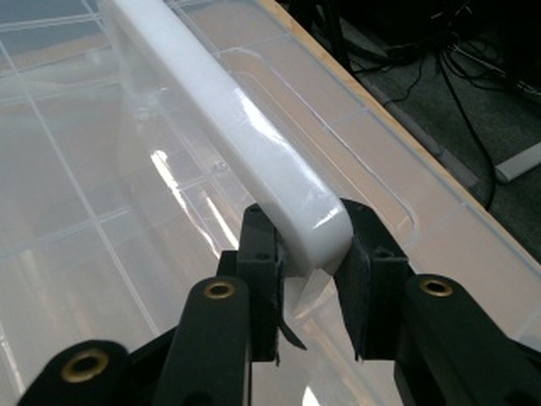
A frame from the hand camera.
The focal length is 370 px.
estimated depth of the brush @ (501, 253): not found
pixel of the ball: not in frame
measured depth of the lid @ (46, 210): 28.8 centimetres
